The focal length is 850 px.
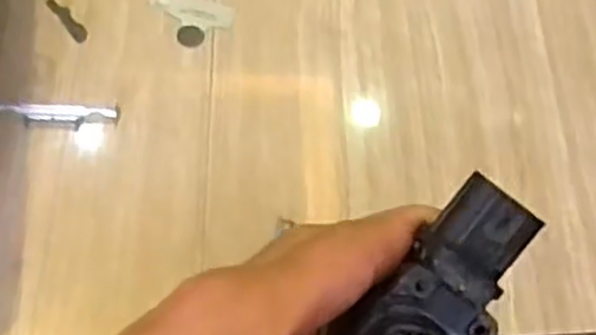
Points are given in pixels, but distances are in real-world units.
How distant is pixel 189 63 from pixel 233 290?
29.31 inches

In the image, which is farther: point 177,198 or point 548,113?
point 548,113

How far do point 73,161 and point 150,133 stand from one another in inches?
3.14

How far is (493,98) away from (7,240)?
51.8 centimetres

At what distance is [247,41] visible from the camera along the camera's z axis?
3.046ft

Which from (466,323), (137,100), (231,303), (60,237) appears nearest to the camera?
(231,303)

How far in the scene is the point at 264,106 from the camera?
2.903ft

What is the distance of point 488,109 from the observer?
0.905 metres

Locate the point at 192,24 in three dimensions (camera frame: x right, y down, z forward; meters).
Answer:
(-0.116, -0.159, 0.931)

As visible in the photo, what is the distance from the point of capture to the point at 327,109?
888 millimetres

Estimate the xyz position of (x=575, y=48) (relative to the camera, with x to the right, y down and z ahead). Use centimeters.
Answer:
(32.1, -13.7, 97.2)

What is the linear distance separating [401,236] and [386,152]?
643 millimetres

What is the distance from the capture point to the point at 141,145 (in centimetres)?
84.8

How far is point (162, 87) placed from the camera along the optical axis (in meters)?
0.885

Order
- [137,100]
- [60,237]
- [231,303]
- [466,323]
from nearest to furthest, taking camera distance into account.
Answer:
[231,303], [466,323], [60,237], [137,100]

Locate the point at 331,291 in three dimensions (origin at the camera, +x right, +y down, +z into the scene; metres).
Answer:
(0.008, 0.029, 0.199)

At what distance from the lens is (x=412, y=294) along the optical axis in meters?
0.210

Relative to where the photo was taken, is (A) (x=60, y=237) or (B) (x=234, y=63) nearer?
(A) (x=60, y=237)

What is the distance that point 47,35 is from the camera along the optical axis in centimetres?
90.2

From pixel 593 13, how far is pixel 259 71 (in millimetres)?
408

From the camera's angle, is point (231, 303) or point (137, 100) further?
point (137, 100)

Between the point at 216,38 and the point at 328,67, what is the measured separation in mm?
128

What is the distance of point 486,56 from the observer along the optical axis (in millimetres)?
942
